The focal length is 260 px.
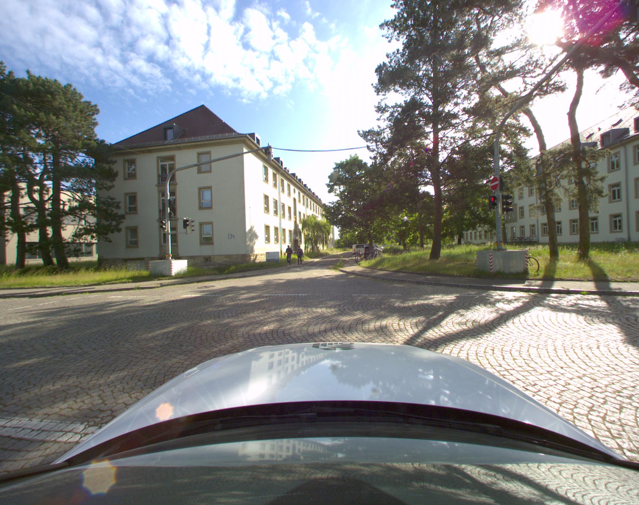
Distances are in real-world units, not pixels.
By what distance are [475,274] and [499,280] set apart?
1135 millimetres

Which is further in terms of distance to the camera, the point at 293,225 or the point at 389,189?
the point at 293,225

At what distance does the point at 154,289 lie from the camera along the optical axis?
11.8 meters

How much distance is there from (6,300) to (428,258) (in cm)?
2185

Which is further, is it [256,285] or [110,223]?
[110,223]

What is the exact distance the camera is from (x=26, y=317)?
22.0 ft

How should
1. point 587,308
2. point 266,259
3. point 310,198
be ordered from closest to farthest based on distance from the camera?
point 587,308 → point 266,259 → point 310,198

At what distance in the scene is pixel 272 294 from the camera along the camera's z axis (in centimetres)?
848

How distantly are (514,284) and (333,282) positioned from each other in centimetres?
655

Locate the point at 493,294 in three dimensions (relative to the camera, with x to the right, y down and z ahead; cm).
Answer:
(522, 123, 749)

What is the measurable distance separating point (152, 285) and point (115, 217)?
50.7ft

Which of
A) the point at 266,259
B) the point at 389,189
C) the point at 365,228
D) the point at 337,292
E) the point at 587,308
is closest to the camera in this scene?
the point at 587,308

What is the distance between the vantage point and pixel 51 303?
8895 mm

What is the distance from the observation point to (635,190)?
1014 inches

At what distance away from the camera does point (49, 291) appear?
40.1 feet

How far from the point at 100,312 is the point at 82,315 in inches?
13.7

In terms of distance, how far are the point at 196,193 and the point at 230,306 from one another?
72.5ft

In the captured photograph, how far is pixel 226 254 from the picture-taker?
2513cm

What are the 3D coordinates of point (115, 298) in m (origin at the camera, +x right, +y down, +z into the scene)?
(-7.17, 1.58, 9.38)

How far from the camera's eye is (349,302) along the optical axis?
6854 millimetres

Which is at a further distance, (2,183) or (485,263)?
(2,183)

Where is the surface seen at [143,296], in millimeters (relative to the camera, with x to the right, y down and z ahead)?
(-6214, 1541, 9389)

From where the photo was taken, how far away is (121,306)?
7651mm
